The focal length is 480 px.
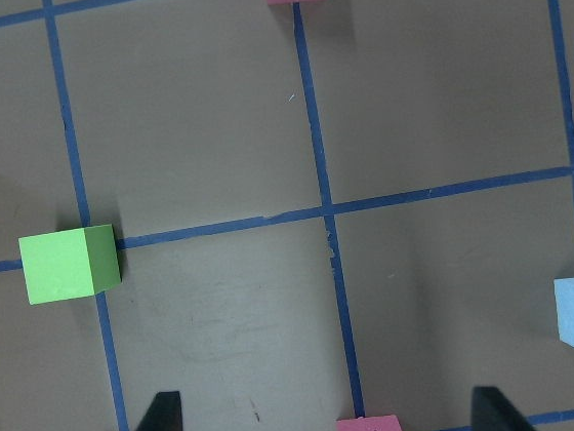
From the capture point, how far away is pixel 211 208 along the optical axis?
472mm

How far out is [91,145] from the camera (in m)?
0.476

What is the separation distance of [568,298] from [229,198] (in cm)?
33.3

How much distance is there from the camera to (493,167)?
18.14 inches

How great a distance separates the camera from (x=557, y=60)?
45.7 cm

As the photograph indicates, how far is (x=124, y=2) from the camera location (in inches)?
18.59

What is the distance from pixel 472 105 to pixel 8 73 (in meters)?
0.458

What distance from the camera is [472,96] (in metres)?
0.461

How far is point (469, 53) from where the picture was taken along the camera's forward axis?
18.11 inches

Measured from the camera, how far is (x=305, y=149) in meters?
0.468

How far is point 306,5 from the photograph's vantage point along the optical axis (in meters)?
0.466

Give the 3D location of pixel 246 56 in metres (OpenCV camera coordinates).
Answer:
(-0.040, -0.155, 0.469)

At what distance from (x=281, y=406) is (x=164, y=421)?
14.74 inches

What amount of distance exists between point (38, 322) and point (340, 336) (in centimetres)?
30.7

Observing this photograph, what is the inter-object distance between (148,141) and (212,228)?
0.108m

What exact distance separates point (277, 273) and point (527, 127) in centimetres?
27.9

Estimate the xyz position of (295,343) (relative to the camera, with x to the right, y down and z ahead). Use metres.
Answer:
(0.009, 0.128, 0.471)

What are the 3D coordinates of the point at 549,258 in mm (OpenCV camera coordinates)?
(255, 41, 460)
